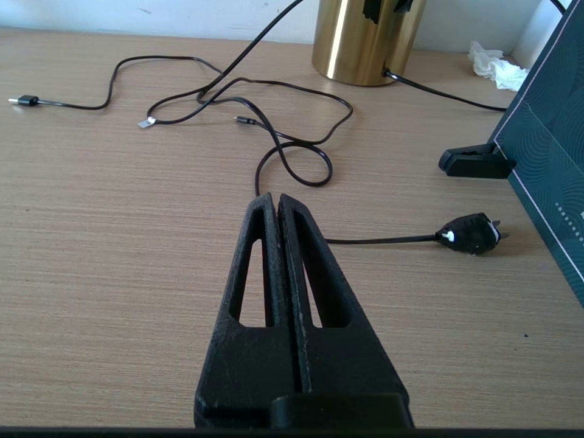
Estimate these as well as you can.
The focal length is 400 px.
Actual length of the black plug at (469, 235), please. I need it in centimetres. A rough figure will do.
around 5 cm
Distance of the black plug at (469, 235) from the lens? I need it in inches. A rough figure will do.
around 12 in
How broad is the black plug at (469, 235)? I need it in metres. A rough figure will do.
around 0.03 m
